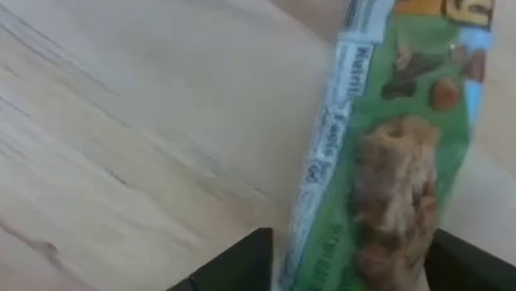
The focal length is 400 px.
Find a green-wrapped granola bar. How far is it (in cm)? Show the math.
Location: (391, 185)
Opposite edges: (316, 126), (461, 164)
Apparent size = sqrt((461 - 316)^2 + (164 - 126)^2) = 150 px
Real size ≈ 3.3 cm
Depth = focal length * real size / apparent size = 400 * 3.3 / 150 = 8.8 cm
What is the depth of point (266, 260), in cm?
9.3
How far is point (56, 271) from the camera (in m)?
0.120
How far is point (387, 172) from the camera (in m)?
0.085
